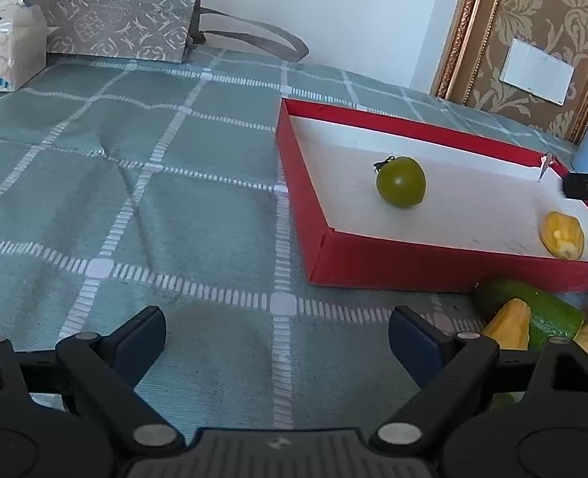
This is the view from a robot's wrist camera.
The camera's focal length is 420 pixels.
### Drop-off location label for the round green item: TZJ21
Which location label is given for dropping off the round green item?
The drop-off location label is TZJ21.

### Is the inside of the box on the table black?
No, the inside of the box is white.

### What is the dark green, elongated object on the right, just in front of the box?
It looks like a dark green vegetable, such as a cucumber or zucchini.

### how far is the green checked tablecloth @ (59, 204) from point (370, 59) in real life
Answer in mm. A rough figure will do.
693 millimeters.

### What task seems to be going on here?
Sorting produce into a box.

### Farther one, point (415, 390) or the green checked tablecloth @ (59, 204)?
The green checked tablecloth @ (59, 204).

